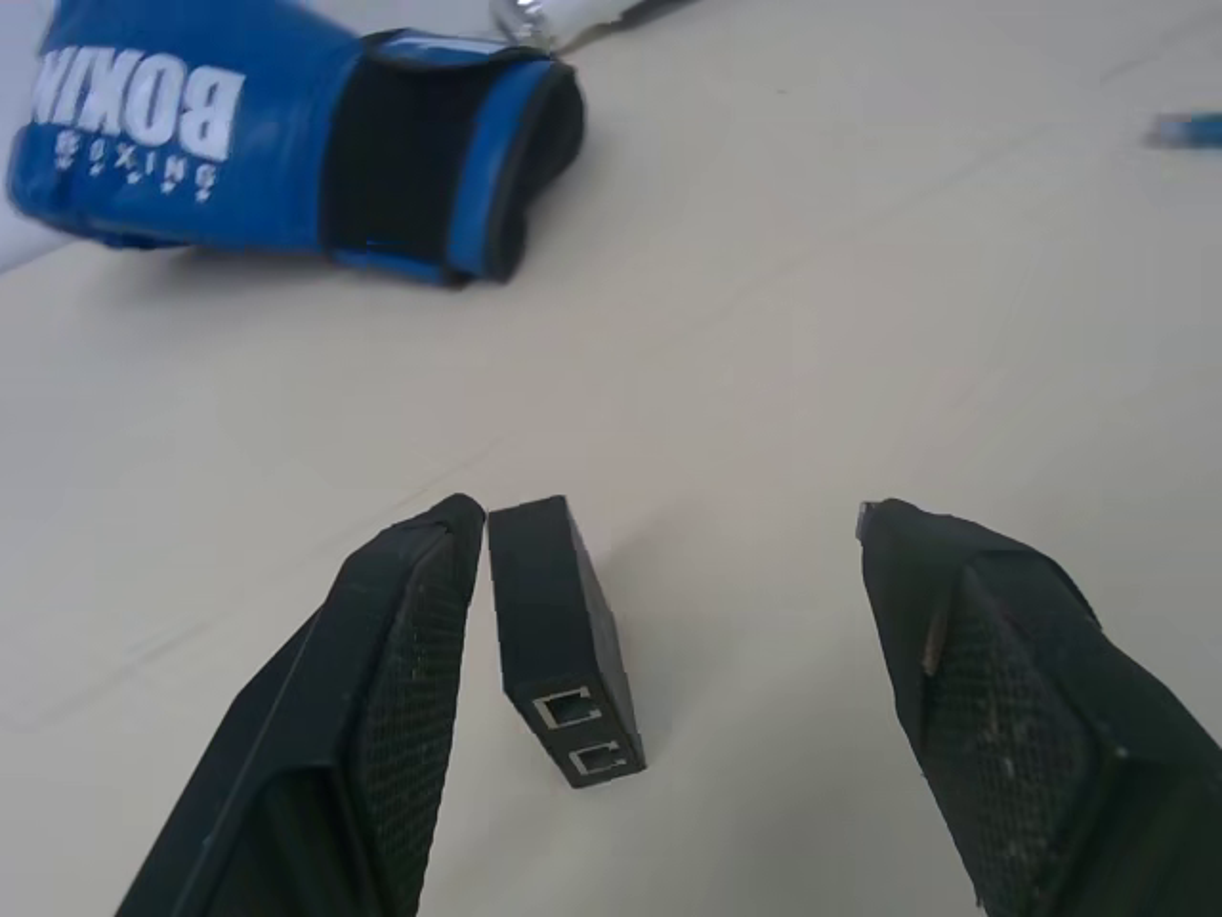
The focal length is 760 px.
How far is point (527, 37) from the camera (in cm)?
48.2
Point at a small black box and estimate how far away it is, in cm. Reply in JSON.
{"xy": [562, 669], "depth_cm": 13.3}
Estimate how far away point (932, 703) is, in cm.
8.0
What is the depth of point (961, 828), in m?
0.074
